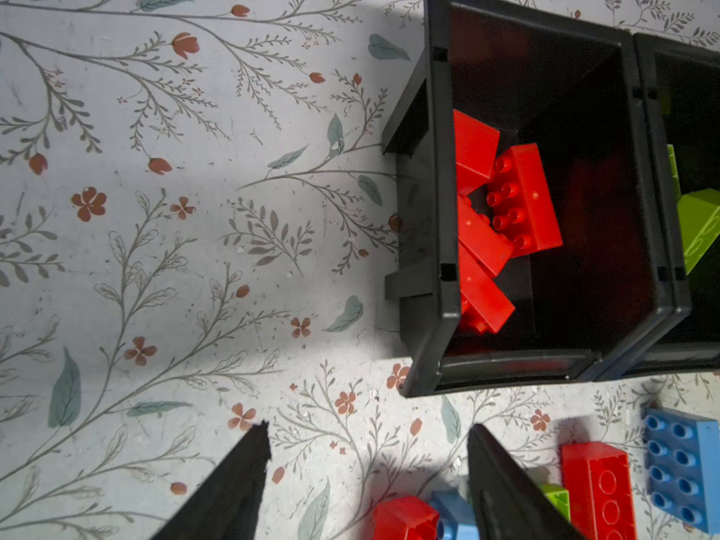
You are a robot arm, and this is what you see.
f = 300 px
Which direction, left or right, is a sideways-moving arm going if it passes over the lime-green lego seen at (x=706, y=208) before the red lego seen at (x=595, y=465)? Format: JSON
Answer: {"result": "left"}
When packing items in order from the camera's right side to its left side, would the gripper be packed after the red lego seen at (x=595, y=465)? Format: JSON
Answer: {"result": "yes"}
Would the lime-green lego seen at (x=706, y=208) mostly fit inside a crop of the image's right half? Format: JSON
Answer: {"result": "yes"}
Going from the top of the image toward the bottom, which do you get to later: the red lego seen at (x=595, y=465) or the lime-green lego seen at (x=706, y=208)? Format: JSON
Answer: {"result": "the red lego"}
